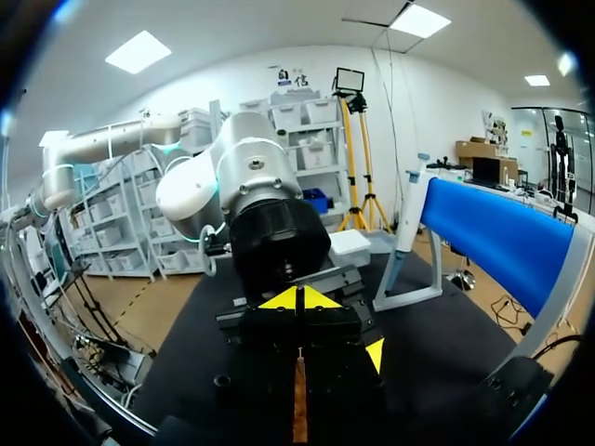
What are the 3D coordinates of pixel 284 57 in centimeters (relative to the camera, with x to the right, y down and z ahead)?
(-20.1, -199.8, 185.1)

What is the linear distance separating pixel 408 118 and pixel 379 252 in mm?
2533

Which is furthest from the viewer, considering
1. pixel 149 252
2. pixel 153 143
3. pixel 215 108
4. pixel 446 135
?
pixel 446 135

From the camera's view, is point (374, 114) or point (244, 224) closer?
point (244, 224)

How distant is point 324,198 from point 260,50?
2.081 metres

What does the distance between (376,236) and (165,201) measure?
619mm

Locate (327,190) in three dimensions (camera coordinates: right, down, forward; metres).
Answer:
(0.325, -0.314, 2.361)

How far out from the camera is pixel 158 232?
1.872 metres

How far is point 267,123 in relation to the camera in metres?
0.272

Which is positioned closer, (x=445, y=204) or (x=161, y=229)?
(x=445, y=204)

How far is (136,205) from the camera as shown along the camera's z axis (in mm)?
1973

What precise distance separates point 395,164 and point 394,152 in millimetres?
162

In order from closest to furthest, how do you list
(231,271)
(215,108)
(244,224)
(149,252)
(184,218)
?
(244,224) → (184,218) → (231,271) → (215,108) → (149,252)

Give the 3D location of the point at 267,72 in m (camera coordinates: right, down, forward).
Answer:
(-0.412, -1.757, 1.905)

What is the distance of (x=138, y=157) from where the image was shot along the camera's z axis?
155.5 cm

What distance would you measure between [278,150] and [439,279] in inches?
15.49

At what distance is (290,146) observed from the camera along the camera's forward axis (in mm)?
1839

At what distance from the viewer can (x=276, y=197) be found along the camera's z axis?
19.2 centimetres

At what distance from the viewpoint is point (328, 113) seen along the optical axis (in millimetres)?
1631

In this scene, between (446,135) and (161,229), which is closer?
(161,229)

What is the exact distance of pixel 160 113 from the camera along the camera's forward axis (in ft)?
6.196

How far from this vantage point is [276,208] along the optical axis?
0.114 m

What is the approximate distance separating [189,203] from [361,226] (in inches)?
70.96
